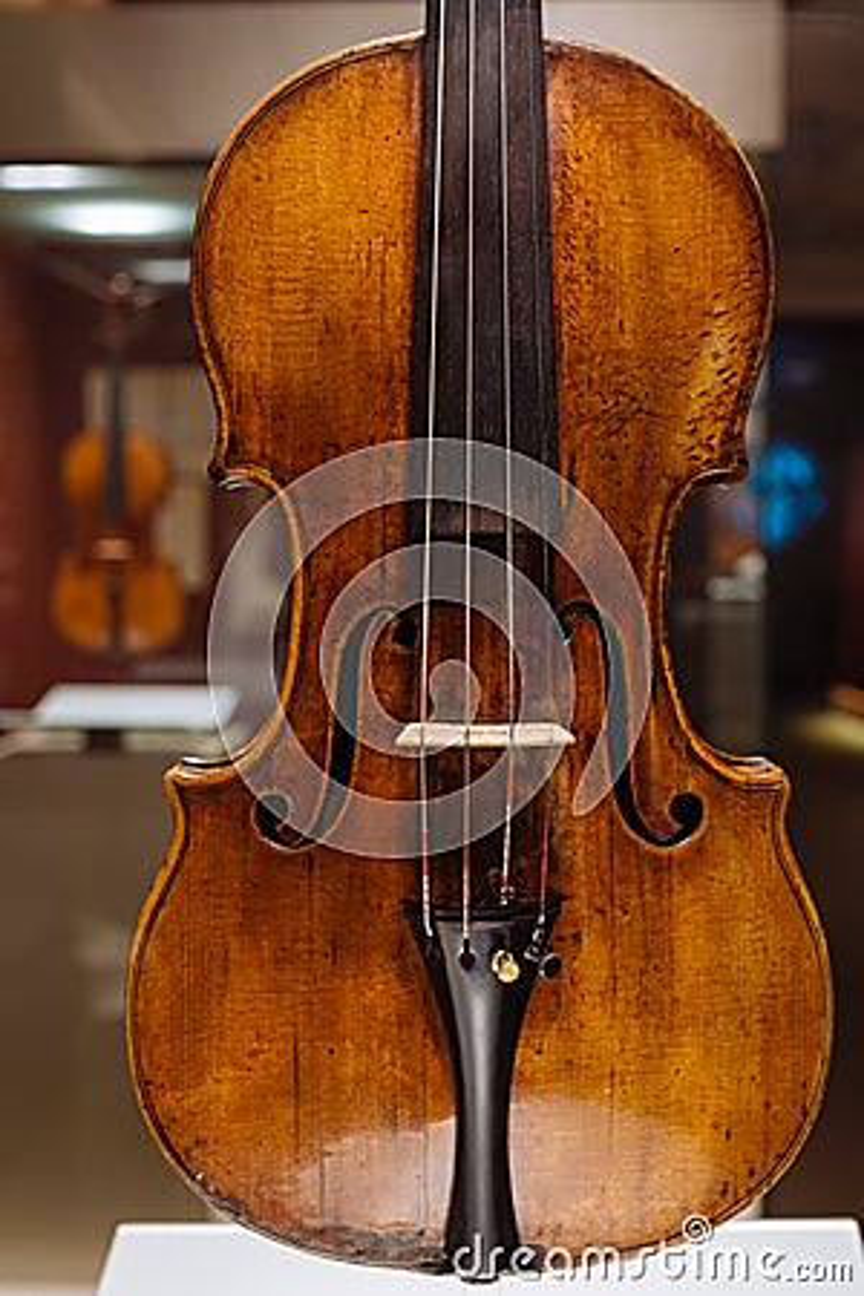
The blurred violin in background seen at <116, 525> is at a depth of 413cm.
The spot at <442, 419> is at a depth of 302cm.
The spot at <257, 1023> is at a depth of 300cm.
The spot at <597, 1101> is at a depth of 302cm.
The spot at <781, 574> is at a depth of 414cm.
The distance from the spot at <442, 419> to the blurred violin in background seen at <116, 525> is 122cm.
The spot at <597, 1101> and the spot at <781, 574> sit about 132cm from each other.
